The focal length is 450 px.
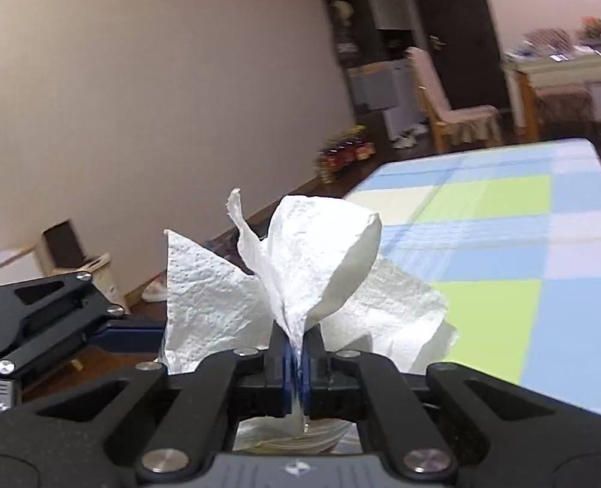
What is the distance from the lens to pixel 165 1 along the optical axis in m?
2.85

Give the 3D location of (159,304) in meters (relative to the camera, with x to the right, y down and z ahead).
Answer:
(-0.801, 0.347, 2.447)

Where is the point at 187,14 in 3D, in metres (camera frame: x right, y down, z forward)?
(-0.868, -1.757, 3.039)

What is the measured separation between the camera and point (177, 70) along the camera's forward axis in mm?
2986

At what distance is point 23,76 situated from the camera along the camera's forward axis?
80.07 inches

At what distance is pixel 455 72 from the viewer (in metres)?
5.91

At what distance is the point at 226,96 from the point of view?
340.8cm

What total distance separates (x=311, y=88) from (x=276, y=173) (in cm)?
114.2

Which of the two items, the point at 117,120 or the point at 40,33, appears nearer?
the point at 40,33

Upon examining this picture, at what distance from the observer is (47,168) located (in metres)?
2.19

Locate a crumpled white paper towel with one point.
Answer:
(307, 272)

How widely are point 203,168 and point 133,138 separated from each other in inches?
25.06

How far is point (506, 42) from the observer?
12.894ft

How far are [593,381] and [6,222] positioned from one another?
248.6 centimetres

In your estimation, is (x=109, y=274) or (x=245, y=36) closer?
(x=109, y=274)

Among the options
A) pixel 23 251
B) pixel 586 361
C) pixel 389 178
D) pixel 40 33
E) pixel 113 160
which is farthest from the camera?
pixel 113 160

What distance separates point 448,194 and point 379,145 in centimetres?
468.2

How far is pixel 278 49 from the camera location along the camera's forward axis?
3.98 m
